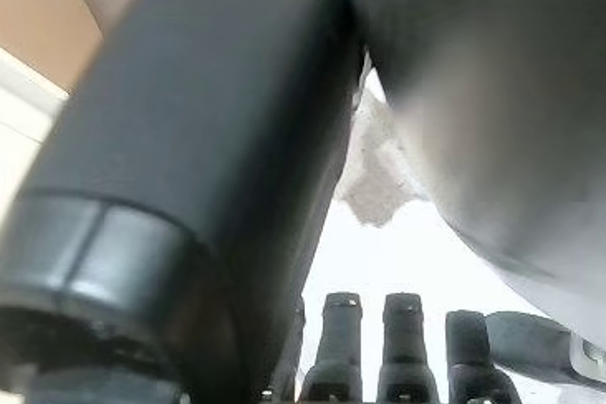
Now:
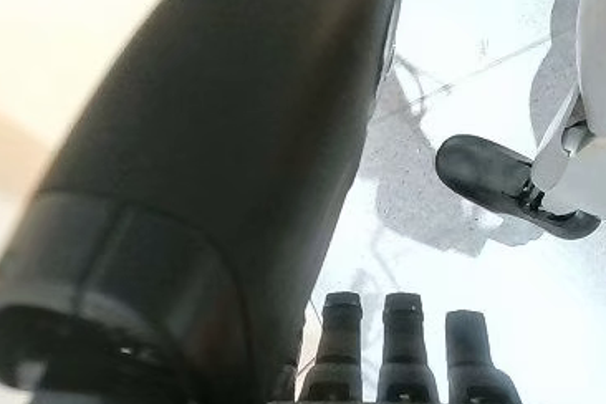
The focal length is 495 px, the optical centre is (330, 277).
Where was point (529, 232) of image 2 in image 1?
[588, 396]
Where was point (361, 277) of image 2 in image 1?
out of view
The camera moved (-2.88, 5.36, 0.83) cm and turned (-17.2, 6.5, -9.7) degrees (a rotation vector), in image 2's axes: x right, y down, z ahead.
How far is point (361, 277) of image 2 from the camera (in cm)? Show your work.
In image 1: out of view, so can't triangulate
Depth ≈ 66.9 cm
